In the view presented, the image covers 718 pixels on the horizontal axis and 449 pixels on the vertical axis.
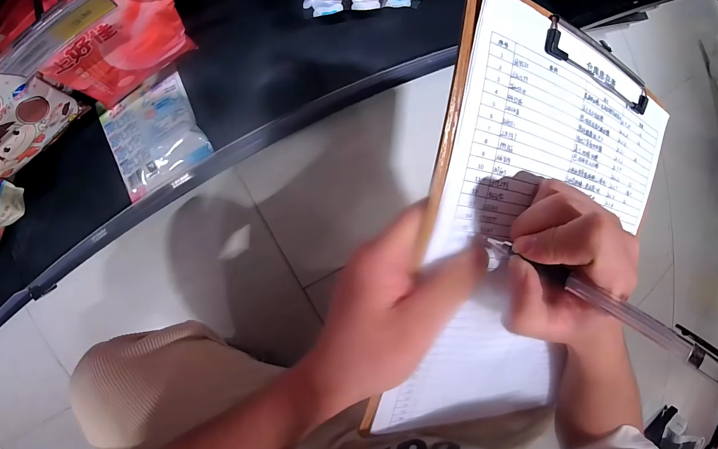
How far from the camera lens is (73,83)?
0.228m

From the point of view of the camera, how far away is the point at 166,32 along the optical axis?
0.869ft

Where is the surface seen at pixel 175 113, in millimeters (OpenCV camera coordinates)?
(-265, -169, 449)

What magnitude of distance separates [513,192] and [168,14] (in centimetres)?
32.2

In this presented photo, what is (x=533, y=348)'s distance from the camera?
0.820 ft

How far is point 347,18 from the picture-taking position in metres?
0.512

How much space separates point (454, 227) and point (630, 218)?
182 mm

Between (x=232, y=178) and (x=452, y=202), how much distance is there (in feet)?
1.644

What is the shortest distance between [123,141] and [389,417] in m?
0.510

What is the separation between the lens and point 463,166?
179mm

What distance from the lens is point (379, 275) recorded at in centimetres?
17.7

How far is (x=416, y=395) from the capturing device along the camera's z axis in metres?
0.228

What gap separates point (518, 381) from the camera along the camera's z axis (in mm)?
259

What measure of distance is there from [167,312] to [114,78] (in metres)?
0.460

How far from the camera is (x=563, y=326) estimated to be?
15.9 centimetres

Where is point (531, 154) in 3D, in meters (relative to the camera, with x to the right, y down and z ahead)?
(0.102, -0.042, 0.187)

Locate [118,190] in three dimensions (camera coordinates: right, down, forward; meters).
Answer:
(-0.363, -0.059, 0.444)
